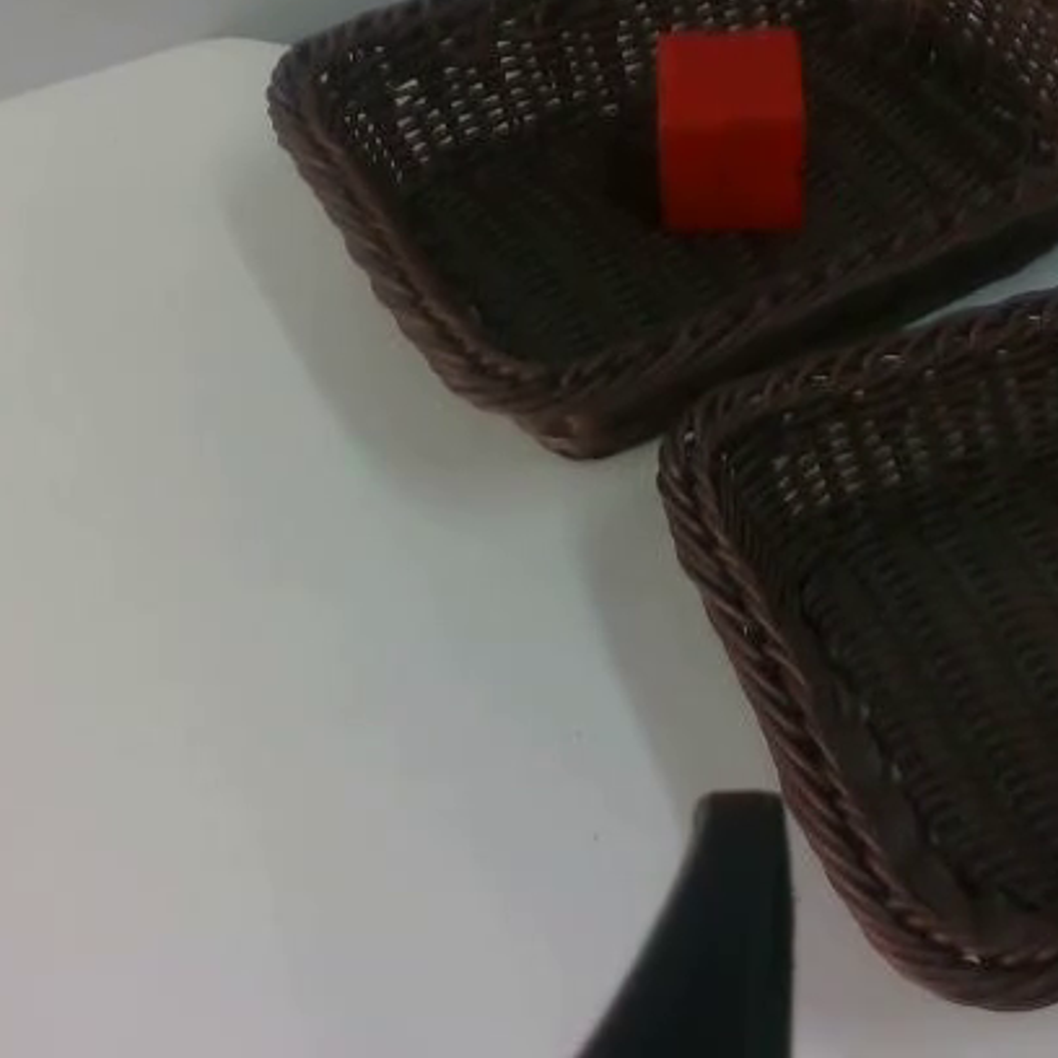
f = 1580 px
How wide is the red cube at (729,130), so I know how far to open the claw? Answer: 4.9 centimetres
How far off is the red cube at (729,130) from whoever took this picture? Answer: 52.5 centimetres
